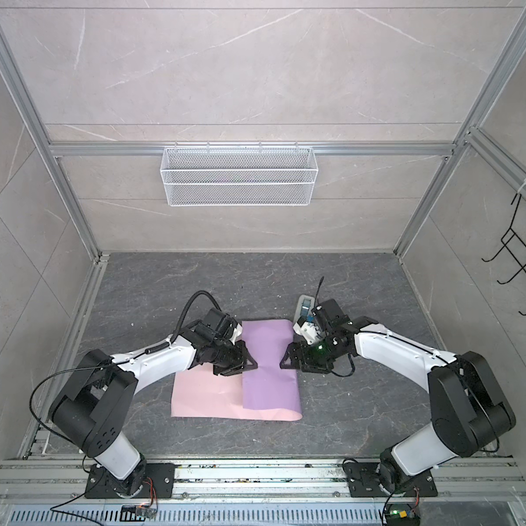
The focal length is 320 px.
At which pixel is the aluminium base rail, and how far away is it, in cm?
(207, 492), 74.3 cm
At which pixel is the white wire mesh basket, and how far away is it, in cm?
(188, 182), 95.2 cm
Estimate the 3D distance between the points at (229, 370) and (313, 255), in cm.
62.2
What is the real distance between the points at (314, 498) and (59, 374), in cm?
63.7
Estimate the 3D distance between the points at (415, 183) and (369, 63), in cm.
42.6
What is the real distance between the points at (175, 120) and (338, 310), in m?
0.670
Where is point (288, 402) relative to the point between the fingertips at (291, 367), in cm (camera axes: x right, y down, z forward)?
-2.3, 6.7, -7.7
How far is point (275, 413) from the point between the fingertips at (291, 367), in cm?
12.6
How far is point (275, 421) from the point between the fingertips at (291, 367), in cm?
14.5
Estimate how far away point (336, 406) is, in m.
0.863
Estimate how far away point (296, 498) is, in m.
0.736
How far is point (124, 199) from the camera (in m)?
1.085
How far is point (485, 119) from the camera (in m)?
0.858
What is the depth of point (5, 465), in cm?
78.4
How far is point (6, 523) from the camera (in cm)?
70.4
